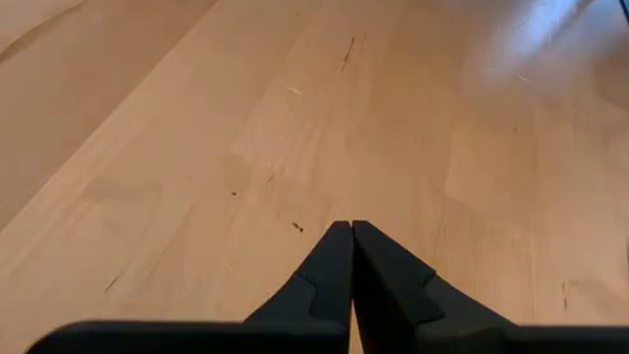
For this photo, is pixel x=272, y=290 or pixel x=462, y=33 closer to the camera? pixel x=272, y=290
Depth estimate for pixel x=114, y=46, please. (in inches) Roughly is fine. 7 inches
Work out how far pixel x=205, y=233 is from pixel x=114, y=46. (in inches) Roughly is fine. 4 inches
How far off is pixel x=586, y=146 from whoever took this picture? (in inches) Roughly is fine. 9 inches
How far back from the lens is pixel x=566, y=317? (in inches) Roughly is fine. 7 inches
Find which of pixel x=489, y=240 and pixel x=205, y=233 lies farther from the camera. pixel x=489, y=240
